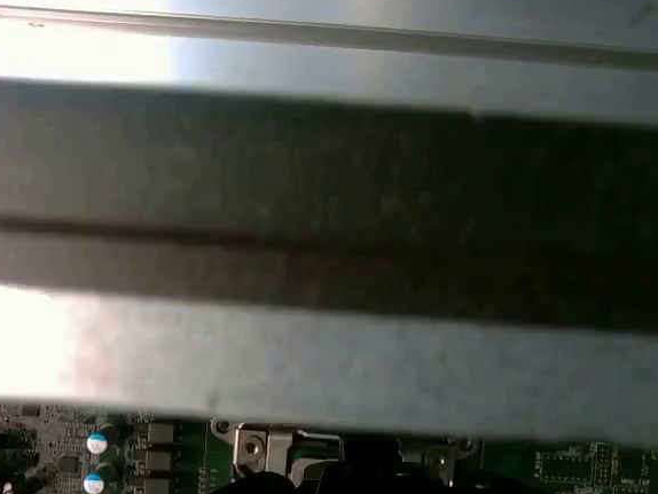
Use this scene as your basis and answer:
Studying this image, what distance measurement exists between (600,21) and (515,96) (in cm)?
5.0

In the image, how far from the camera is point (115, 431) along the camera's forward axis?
0.564 feet

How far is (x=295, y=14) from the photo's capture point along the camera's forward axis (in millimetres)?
200

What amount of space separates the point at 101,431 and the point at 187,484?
0.038 metres

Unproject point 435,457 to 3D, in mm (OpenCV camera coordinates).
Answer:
(39, 78, 164)

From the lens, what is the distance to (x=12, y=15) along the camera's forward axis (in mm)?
205

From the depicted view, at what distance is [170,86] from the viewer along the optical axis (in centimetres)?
20.1

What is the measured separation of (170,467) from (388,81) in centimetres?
17.9

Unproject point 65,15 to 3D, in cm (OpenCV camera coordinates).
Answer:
(-11.6, -10.2, 20.3)

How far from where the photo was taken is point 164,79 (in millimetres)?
202

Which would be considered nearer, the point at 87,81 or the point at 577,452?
the point at 577,452

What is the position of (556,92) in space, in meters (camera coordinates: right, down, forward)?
(0.099, -0.067, 0.196)

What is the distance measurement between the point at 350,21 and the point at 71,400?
19.5 cm

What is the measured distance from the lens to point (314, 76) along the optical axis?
19.9cm

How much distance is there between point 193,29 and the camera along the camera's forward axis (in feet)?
0.660

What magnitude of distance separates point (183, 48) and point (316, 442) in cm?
17.4

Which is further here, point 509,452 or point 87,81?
point 87,81

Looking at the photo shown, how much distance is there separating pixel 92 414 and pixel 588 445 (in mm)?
194

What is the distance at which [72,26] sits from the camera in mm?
203

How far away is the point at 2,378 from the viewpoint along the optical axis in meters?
0.177

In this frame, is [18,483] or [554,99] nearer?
[18,483]
